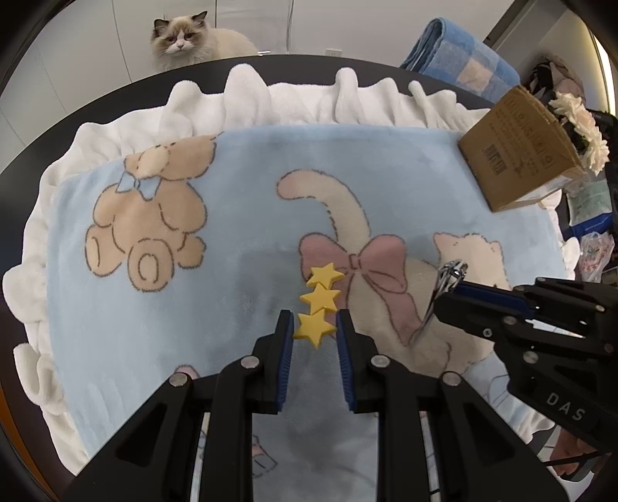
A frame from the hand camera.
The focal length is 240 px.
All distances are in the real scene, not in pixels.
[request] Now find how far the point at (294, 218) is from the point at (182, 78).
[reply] approx. 22.9 cm
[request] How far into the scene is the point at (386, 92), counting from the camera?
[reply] approx. 21.5 cm
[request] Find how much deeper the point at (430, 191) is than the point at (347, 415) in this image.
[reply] approx. 6.6 cm
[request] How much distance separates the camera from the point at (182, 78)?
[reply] approx. 18.4 cm
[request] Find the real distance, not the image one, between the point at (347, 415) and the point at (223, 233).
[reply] approx. 14.1 cm
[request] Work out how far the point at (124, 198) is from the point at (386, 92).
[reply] approx. 27.7 cm
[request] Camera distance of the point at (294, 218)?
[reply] approx. 15.6 cm
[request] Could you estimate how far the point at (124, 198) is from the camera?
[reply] approx. 12.6 cm
